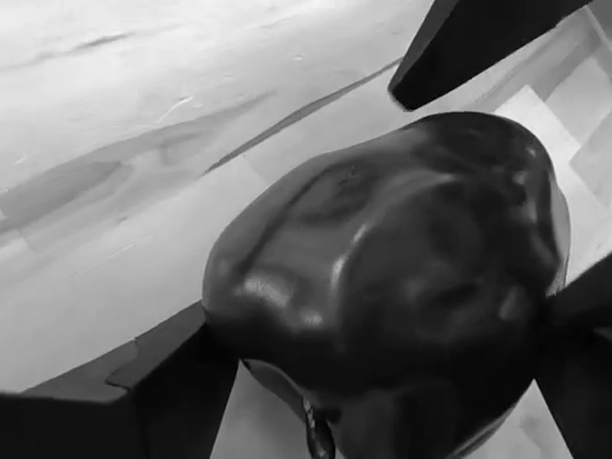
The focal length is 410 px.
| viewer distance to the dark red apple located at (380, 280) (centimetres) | 7 |
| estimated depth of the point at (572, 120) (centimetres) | 21 |
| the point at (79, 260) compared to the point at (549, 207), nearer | point at (549, 207) |
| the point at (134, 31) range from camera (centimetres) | 15 |
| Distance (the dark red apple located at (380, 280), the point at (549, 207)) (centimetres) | 4 |
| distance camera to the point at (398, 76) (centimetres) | 12 |
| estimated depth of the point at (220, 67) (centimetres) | 15 |
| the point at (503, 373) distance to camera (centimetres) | 7 |
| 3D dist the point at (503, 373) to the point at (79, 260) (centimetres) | 11 |
